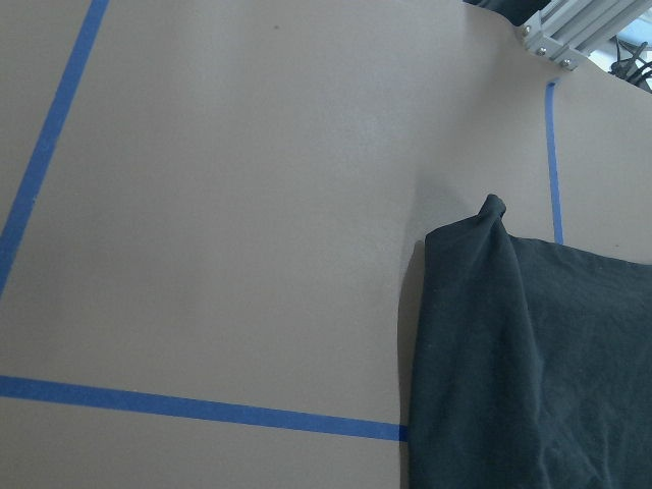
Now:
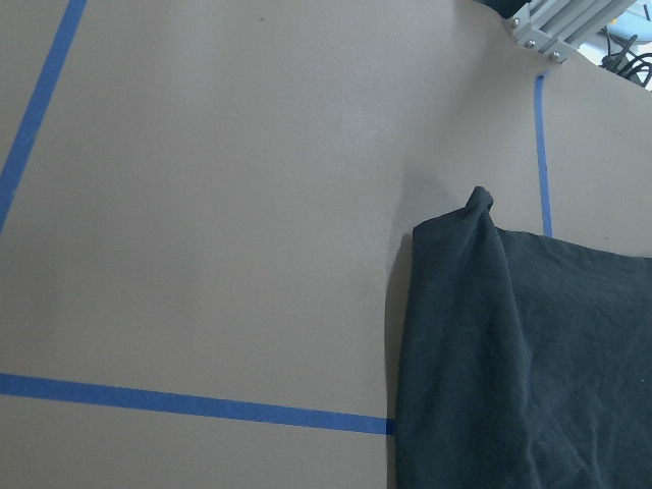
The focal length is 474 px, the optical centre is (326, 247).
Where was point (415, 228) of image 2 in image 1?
[427, 235]
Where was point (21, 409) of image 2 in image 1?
[42, 413]
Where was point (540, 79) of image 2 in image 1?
[551, 87]
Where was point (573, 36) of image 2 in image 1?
[583, 43]
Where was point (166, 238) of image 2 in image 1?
[183, 245]
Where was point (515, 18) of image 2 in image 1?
[527, 26]
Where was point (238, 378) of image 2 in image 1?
[254, 384]
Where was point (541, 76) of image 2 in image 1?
[552, 84]
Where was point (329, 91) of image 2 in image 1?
[343, 98]
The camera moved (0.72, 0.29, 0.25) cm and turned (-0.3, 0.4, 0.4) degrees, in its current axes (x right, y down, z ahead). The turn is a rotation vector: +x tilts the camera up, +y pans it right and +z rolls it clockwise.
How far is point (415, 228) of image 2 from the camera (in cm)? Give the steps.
Same point in image 1: (427, 235)
Lens distortion: small
Without the rotation = (427, 235) rotated by (0.3, -0.4, -0.4) degrees = (423, 232)
Disparity in x = 423 - 415 = 8 px, too small to triangulate
Depth ≈ 35.5 cm
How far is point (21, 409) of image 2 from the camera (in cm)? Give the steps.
Same point in image 1: (42, 413)
Lens distortion: small
Without the rotation = (42, 413) rotated by (0.3, -0.4, -0.4) degrees = (39, 413)
Disparity in x = 39 - 21 = 18 px
Pixels from centre = 39 - 326 = -287 px
Depth = (focal length * move right - pixels from centre * move ahead) / disparity = (474 * 0.72 - (-287) * 0.25) / 18 = (341.28 - (-71.75)) / 18 = 413.03 / 18 = 22.9 cm
